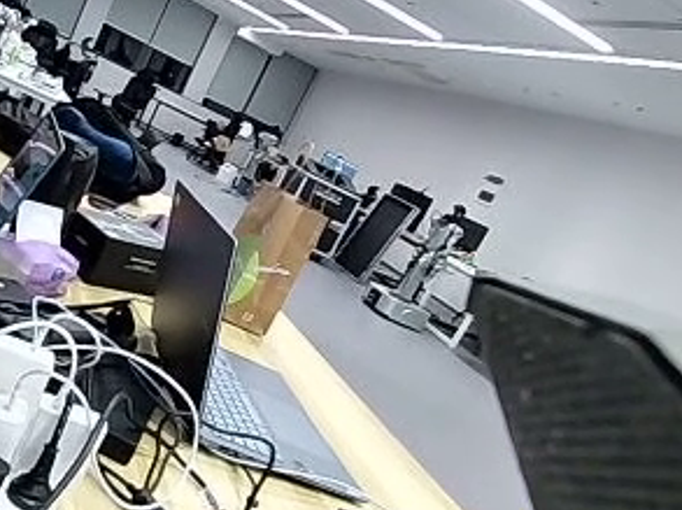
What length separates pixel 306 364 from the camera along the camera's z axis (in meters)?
1.335

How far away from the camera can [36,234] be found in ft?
3.121

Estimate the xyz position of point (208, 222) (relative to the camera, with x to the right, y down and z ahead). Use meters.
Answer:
(-0.164, -0.042, 0.868)

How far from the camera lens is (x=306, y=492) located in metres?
0.822

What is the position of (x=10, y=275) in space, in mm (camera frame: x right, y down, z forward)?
(-447, 27, 892)

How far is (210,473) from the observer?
0.733 m

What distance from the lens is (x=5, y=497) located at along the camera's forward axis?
18.58 inches

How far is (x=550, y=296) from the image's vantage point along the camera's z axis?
0.279 ft

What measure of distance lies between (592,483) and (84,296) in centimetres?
106.2

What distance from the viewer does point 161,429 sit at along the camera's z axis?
75.4 centimetres

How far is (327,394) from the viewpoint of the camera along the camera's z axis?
1.227 m

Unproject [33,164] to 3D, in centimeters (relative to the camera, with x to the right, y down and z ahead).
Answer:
(-39.0, -11.9, 84.7)

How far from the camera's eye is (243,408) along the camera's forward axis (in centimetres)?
92.6
